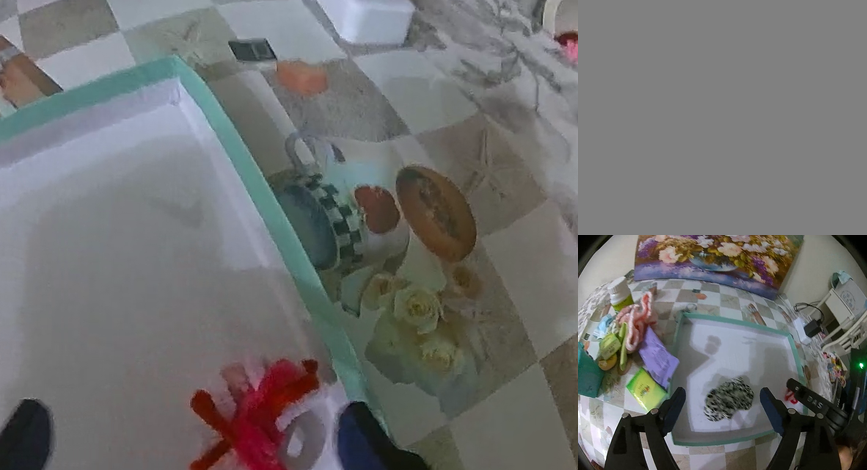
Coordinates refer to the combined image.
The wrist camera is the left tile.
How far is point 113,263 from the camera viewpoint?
177 mm

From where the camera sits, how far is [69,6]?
25.9 centimetres

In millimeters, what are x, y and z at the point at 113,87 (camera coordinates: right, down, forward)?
(-80, -72, 195)

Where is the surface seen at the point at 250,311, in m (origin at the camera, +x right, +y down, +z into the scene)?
(-0.015, 0.030, 0.176)

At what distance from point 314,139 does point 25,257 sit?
150 millimetres

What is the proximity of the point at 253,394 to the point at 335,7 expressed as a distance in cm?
24.3

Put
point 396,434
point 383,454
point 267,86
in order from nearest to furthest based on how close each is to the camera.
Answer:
point 383,454 → point 396,434 → point 267,86

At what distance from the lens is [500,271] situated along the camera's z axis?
0.681 ft

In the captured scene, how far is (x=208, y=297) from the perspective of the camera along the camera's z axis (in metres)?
0.176

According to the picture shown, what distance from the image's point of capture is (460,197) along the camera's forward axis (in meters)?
0.224

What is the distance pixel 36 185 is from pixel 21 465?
15.2cm

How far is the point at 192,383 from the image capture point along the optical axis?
0.160 meters

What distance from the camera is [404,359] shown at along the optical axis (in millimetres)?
180

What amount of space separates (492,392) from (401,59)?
0.201 meters

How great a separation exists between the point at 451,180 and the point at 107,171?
0.569 ft

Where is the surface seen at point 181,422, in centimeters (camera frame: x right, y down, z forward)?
(-3.8, 6.9, 15.2)

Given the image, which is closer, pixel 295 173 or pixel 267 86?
pixel 295 173

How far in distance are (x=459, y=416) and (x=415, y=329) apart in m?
0.043

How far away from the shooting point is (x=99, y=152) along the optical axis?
201 millimetres

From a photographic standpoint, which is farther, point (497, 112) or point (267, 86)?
point (497, 112)

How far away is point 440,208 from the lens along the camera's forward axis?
0.219m

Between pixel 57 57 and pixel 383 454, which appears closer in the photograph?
pixel 383 454

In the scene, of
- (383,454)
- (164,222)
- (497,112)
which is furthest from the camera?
(497,112)
